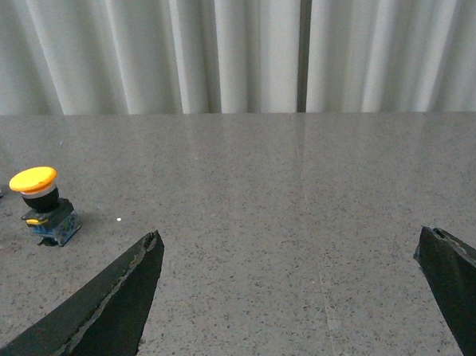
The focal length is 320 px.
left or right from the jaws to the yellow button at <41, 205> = Left.
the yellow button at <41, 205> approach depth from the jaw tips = 17.0 cm.
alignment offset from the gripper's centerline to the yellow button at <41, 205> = Left by 21.6 cm, down by 11.5 cm.
